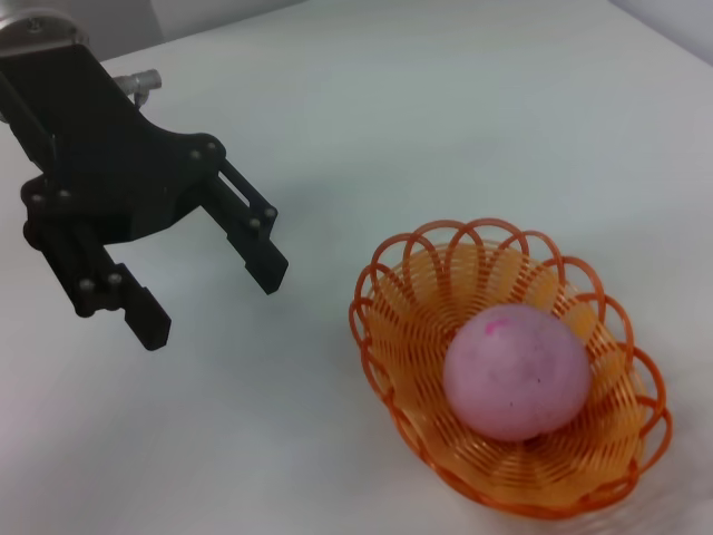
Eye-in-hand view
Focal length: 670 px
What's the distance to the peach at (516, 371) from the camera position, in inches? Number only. 11.7
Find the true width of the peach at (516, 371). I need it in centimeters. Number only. 6.4
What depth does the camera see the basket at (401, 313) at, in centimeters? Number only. 37.8
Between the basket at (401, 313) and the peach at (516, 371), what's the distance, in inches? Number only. 3.7
